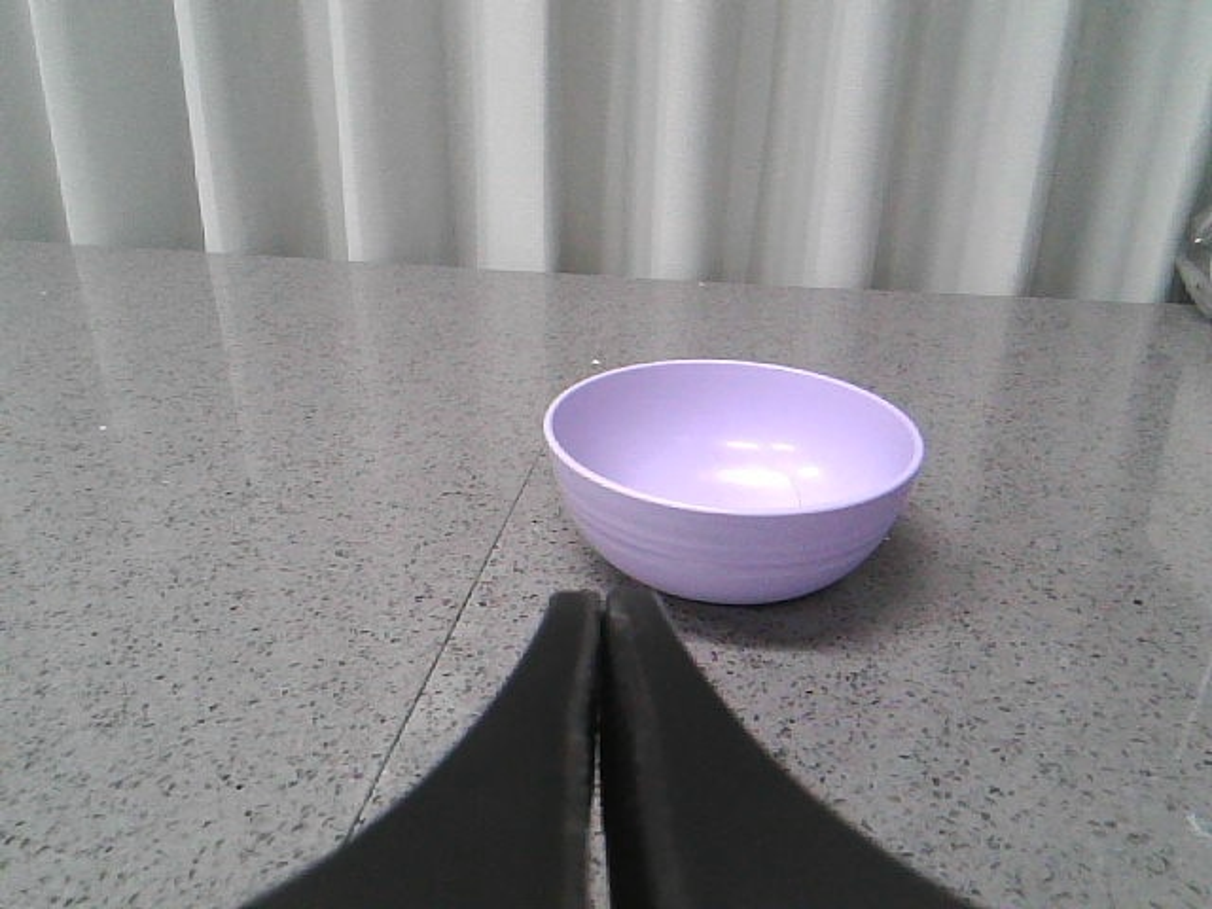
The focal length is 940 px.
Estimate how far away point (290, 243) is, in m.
0.82
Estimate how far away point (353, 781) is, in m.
0.26
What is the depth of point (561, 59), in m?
0.71
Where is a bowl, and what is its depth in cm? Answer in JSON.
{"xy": [730, 481], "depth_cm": 38.7}
